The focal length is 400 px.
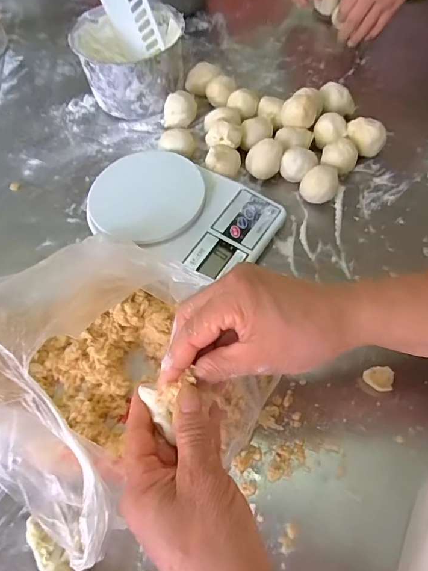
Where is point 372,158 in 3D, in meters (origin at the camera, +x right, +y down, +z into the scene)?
(0.202, -0.162, 0.519)

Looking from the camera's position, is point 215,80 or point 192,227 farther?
point 215,80

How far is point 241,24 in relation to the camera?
70.2cm

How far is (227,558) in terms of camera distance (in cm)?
20.9

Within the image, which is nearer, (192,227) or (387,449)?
(387,449)

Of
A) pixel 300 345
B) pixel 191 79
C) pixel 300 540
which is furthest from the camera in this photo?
pixel 191 79

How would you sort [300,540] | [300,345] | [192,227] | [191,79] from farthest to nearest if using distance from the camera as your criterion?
[191,79] > [192,227] > [300,540] > [300,345]

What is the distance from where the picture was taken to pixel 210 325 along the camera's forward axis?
268 mm

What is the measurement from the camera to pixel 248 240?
1.471 ft

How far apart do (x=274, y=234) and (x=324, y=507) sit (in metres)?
0.28

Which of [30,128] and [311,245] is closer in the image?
[311,245]

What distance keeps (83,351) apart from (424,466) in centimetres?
31.9

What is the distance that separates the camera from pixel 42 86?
2.121 ft

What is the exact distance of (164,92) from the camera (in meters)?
0.57

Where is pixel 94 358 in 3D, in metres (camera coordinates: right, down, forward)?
(-0.114, 0.070, 0.383)

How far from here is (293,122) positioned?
0.52 metres

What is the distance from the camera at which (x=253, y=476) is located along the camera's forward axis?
0.34 metres

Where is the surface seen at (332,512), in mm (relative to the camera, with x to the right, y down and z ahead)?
(96, 183, 322)

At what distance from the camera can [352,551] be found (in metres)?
0.31

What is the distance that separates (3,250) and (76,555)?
35.7cm

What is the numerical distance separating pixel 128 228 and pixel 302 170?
21.8cm

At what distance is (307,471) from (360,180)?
0.35m

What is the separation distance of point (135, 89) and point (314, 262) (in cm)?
33.2
